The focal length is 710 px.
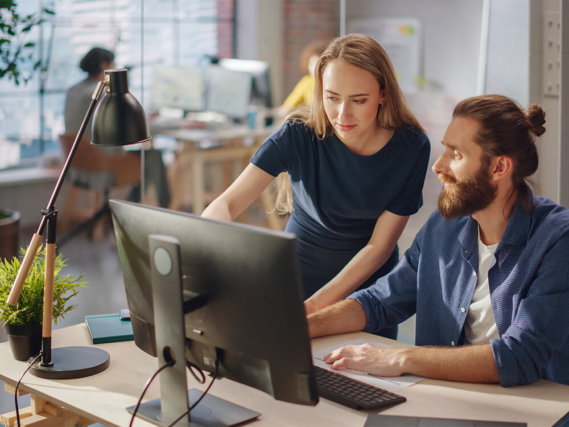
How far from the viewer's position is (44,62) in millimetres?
3807

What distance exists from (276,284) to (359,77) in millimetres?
985

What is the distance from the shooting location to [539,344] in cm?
154

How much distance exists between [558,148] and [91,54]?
2.54 metres

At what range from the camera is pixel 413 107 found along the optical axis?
3.74m

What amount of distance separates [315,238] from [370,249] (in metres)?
0.25

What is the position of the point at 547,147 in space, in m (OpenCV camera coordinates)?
(1.16, -0.29, 3.12)

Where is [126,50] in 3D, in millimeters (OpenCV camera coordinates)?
(-934, -961, 4229)

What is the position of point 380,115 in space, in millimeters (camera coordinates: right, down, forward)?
(296, -300, 2178)

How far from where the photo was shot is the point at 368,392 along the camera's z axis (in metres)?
1.50

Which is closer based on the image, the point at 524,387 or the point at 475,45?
the point at 524,387

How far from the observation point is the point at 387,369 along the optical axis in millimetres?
1609

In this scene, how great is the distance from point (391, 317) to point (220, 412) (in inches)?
26.6

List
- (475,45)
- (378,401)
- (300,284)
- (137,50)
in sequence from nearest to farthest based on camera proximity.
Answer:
(300,284), (378,401), (475,45), (137,50)

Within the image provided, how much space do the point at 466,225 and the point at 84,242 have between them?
2.87 metres

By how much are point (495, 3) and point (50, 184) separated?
2494 mm

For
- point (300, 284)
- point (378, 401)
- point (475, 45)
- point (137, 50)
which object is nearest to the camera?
point (300, 284)

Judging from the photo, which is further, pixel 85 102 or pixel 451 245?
pixel 85 102

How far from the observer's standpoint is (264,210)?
227 inches

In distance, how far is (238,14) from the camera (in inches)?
224

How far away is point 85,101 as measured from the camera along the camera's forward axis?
396cm

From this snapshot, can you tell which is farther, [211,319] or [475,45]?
[475,45]

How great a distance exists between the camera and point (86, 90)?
13.0ft
